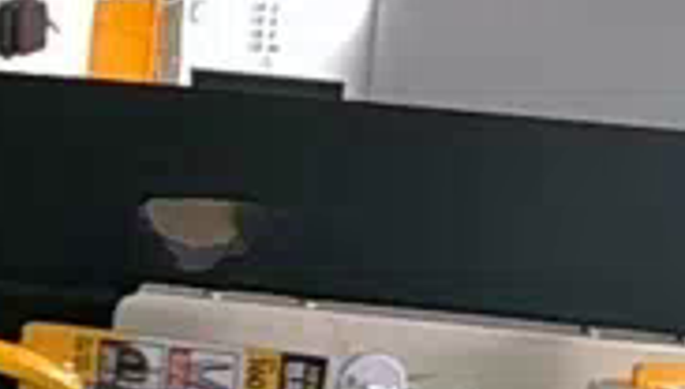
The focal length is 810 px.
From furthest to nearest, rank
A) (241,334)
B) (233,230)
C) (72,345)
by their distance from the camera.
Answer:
(233,230), (241,334), (72,345)

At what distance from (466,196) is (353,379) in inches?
4.80

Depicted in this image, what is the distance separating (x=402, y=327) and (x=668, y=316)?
0.515 ft

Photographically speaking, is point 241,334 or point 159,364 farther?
point 241,334

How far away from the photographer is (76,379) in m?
0.329

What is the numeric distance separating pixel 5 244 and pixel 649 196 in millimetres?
363

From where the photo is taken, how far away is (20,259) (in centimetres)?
44.5

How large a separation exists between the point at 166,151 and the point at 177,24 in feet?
5.009

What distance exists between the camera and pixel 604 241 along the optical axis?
47.8 cm

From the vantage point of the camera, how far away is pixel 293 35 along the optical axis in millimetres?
8041

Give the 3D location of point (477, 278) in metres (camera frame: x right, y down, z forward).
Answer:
(0.073, 0.048, 0.471)

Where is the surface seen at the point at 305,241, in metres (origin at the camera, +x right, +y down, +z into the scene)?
(-0.023, 0.027, 0.461)

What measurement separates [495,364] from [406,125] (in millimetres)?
138

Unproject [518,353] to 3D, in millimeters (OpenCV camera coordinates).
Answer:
(89, 83, 438)

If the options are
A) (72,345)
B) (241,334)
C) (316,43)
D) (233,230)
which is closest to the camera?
(72,345)

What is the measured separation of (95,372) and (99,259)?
0.427 ft

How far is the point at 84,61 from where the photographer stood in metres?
1.776

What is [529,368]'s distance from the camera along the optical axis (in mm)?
438

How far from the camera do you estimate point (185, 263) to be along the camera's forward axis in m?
0.455

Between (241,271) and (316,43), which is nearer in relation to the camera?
(241,271)

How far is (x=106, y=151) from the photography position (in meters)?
0.449

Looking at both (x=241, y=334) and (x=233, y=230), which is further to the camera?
(x=233, y=230)

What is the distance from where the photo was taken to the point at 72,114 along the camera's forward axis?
0.447 m
